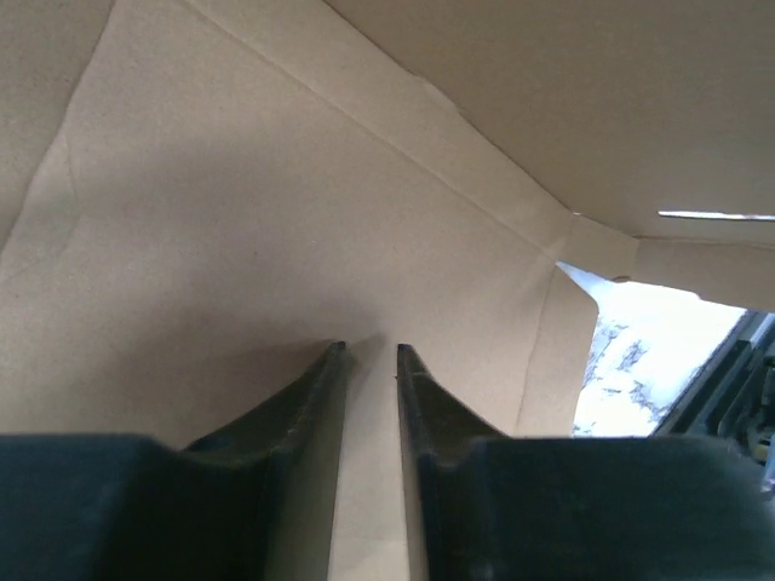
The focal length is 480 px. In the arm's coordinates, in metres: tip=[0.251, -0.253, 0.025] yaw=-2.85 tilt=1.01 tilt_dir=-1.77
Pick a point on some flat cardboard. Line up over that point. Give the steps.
Flat cardboard: at (242, 182)
Going straight down, the gripper lands at: (348, 351)
Error right in the picture: about -0.037 m
Error up in the picture: about 0.052 m
Picture right, in the arm's axes = (cos(yaw), sin(yaw)) = (cos(-2.85), sin(-2.85)) = (-0.958, -0.287)
Picture up, in the arm's axes = (-sin(yaw), cos(yaw)) = (0.287, -0.958)
Move = error right * picture right + error up * picture up = -0.037 * (-0.958, -0.287) + 0.052 * (0.287, -0.958) = (0.050, -0.039) m
Goal = tip + move = (0.251, -0.253) + (0.050, -0.039) = (0.301, -0.292) m
Distance to move = sqrt(0.050^2 + (-0.039)^2) = 0.063 m
Lined up to begin with (within 0.02 m)? 0.063 >= 0.02, so no
